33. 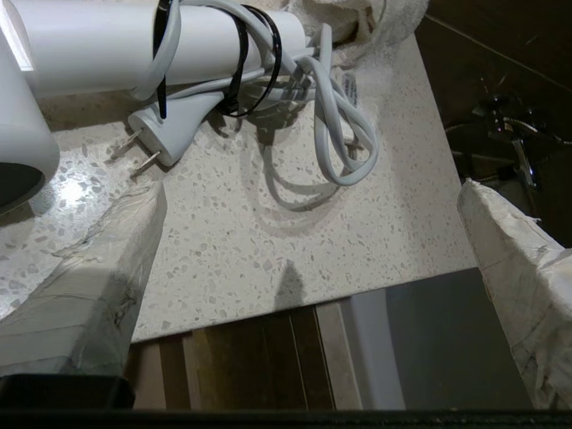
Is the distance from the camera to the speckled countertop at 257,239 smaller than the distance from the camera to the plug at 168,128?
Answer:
No
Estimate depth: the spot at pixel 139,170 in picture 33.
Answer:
I'd estimate 0.191 m.
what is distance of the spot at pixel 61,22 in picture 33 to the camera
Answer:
Around 0.137 m.
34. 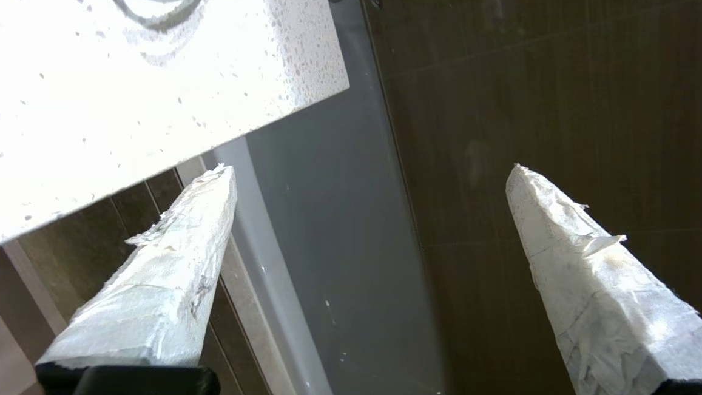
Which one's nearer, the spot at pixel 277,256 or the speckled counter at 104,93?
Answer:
The speckled counter at 104,93 is the nearer one.
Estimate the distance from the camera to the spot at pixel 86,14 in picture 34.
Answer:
The depth is 0.147 m.
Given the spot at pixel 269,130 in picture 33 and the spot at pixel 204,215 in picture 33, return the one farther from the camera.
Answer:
Probably the spot at pixel 269,130 in picture 33.
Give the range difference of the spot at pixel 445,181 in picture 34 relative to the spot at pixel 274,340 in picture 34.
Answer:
The gap is 0.660 m.
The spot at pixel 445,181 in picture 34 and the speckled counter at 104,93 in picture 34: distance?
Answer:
Close to 1.193 m.
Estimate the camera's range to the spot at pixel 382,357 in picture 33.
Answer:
0.570 m from the camera.
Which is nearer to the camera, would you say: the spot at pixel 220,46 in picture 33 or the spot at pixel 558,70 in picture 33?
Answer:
The spot at pixel 220,46 in picture 33, I think.
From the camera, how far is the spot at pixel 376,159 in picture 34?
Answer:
Roughly 1.128 m from the viewpoint.
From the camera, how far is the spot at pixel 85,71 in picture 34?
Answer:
It's roughly 0.145 m from the lens.
